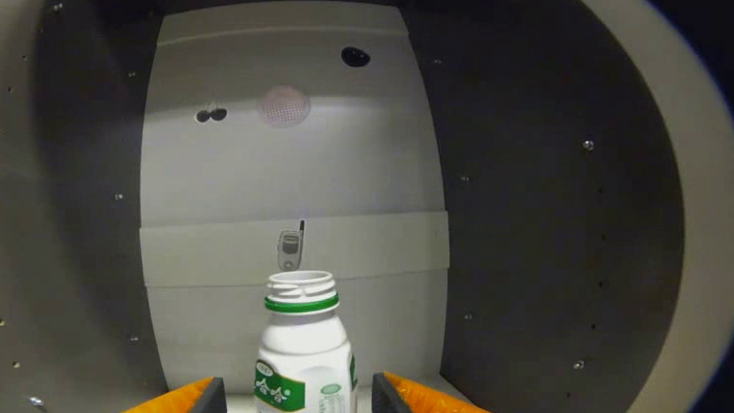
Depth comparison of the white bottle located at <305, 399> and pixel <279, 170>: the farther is pixel <279, 170>.
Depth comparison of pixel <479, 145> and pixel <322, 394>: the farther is pixel <479, 145>.
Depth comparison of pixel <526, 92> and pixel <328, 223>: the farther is pixel <328, 223>.
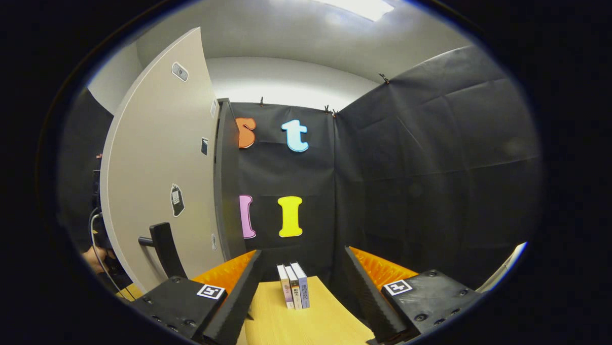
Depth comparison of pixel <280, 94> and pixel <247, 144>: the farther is pixel <280, 94>.
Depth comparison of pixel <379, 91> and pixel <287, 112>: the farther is pixel <287, 112>.
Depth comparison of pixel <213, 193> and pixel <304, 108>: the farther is pixel <304, 108>.
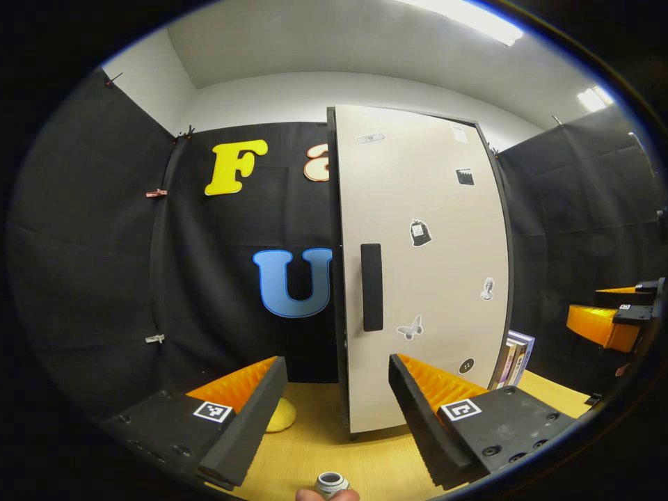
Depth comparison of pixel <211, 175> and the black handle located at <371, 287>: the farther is pixel <211, 175>.
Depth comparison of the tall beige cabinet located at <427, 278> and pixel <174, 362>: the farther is pixel <174, 362>.
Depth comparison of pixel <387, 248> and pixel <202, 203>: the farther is pixel <202, 203>.
